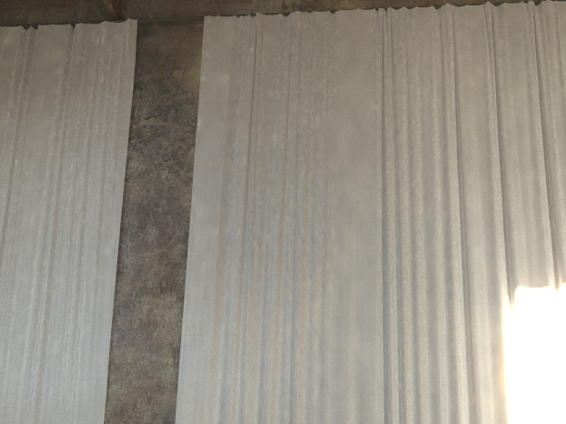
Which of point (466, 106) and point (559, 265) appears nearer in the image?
point (559, 265)

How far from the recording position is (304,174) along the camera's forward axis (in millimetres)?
10743

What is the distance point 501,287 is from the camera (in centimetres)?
980

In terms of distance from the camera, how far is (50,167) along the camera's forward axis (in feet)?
36.9

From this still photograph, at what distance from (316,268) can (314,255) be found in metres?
0.19

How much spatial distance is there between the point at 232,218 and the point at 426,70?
337cm

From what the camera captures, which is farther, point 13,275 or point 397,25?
point 397,25

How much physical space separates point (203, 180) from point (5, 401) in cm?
381

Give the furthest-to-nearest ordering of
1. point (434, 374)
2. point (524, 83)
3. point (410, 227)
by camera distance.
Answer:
point (524, 83)
point (410, 227)
point (434, 374)

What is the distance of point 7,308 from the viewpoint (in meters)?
10.5

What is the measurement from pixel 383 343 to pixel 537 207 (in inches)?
105

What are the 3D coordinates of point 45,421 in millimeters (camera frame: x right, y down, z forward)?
(-2926, 2577, 9707)

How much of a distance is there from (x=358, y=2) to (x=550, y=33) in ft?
8.99

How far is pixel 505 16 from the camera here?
11.5m

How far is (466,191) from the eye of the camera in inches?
409

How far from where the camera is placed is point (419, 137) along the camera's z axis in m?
10.9

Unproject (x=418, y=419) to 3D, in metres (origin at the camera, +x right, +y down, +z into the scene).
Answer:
(1.60, 2.45, 9.21)

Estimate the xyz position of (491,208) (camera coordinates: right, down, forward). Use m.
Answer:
(2.68, -0.04, 10.26)

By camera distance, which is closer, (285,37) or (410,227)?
(410,227)

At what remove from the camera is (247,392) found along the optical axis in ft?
31.3

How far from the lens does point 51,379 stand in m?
9.94

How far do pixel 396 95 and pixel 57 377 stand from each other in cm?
581

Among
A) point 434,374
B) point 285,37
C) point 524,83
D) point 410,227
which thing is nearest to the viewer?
point 434,374
